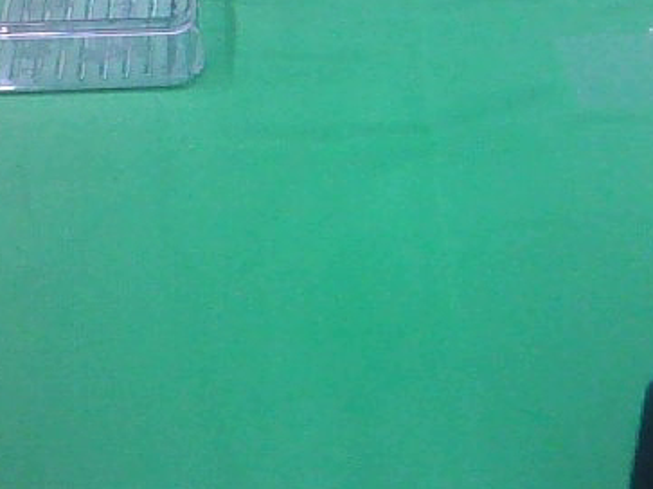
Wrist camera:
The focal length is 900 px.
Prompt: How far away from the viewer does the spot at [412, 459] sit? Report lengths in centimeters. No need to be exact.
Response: That's 34cm.

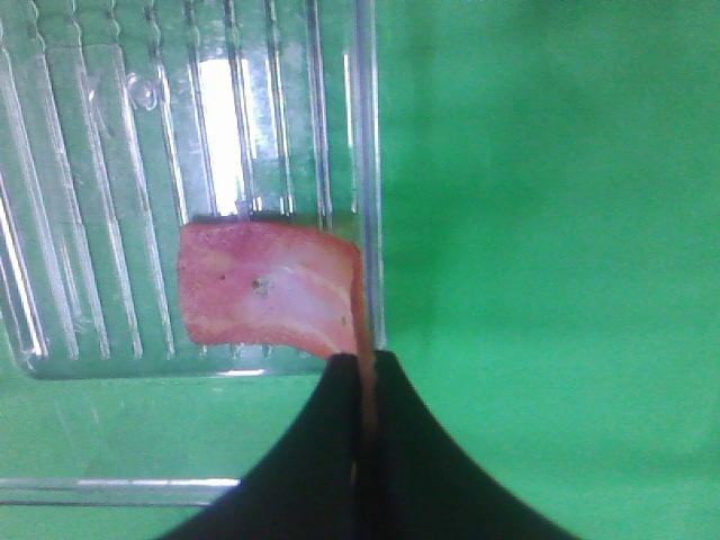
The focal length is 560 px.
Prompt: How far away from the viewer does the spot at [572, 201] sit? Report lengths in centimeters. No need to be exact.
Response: That's 17cm.

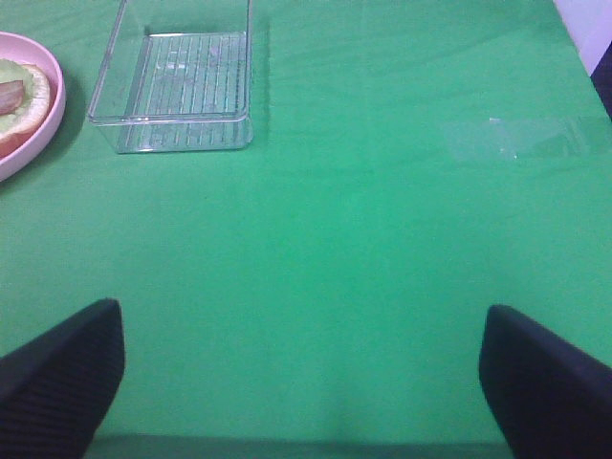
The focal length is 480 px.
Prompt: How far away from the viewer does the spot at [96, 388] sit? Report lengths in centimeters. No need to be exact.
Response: That's 10cm.

